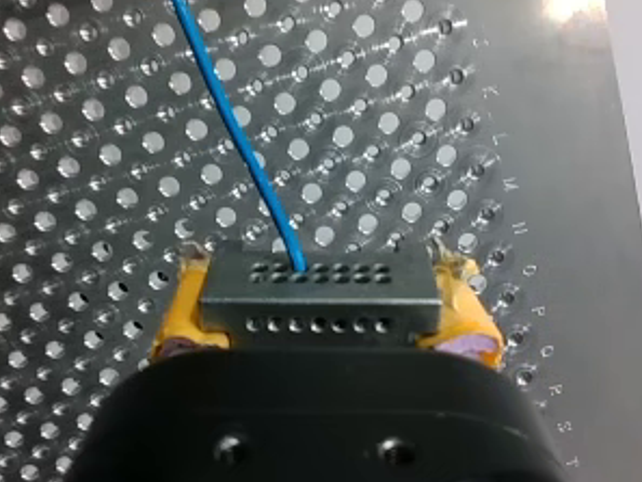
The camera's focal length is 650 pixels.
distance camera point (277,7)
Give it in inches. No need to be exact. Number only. 11
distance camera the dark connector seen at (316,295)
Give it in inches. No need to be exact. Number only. 4
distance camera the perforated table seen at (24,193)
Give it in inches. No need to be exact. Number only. 12
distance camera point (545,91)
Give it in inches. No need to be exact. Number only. 12
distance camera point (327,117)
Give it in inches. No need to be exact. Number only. 12
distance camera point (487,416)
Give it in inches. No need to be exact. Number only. 3
